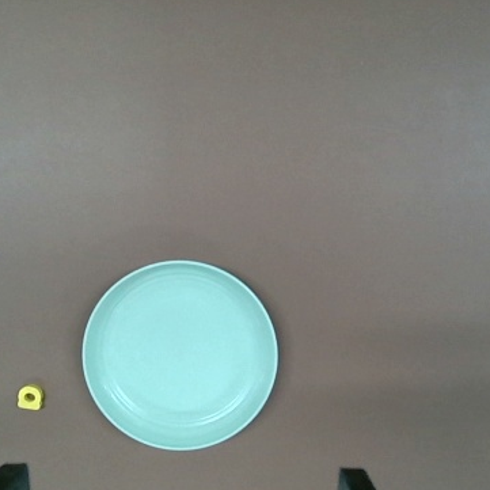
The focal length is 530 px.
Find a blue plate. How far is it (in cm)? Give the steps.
Pixel: (179, 353)
Edges: (83, 355), (277, 355)
Apparent size = 277 - 83 = 194 px
True size ≈ 19.7 cm
Depth = focal length · true size / apparent size = 530 · 19.7 / 194 = 53.8 cm
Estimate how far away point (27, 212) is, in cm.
54.0
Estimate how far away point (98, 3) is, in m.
0.51
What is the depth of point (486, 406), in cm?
56.3
